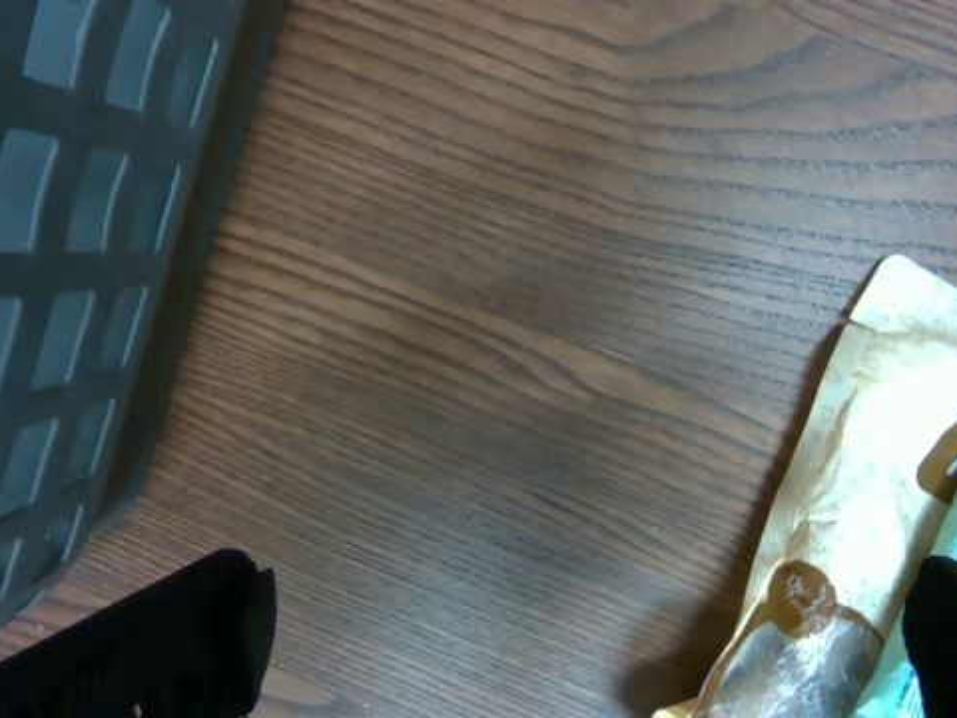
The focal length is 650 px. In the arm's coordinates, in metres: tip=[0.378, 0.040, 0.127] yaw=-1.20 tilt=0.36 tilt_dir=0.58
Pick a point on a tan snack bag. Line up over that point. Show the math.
Tan snack bag: pixel (940, 379)
Where the gripper would land: (603, 416)
Offset right in the image: about 0.108 m
Offset up in the image: about 0.017 m
Image right, in the arm's axes = (cos(yaw), sin(yaw)) = (cos(-1.20), sin(-1.20)) = (0.362, -0.932)
Image up, in the arm's axes = (-sin(yaw), cos(yaw)) = (0.932, 0.362)
Move = offset right * image right + offset up * image up = 0.108 * (0.362, -0.932) + 0.017 * (0.932, 0.362) = (0.055, -0.095) m
Target = tip + move = (0.378, 0.040) + (0.055, -0.095) = (0.433, -0.055) m
Distance to move = sqrt(0.055^2 + (-0.095)^2) = 0.110 m
Lined up to begin with (within 0.02 m)? 0.110 >= 0.02, so no
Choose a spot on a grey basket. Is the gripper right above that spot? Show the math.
Grey basket: pixel (80, 92)
Where the gripper would land: (603, 416)
Offset right in the image: about -0.113 m
Offset up in the image: about 0.088 m
Image right, in the arm's axes = (cos(yaw), sin(yaw)) = (cos(-1.20), sin(-1.20)) = (0.362, -0.932)
Image up, in the arm's axes = (-sin(yaw), cos(yaw)) = (0.932, 0.362)
Move = offset right * image right + offset up * image up = -0.113 * (0.362, -0.932) + 0.088 * (0.932, 0.362) = (0.041, 0.137) m
Target = tip + move = (0.378, 0.040) + (0.041, 0.137) = (0.419, 0.177) m
Distance to move = sqrt(0.041^2 + 0.137^2) = 0.143 m
Lined up (within 0.02 m)? 0.143 >= 0.02, so no
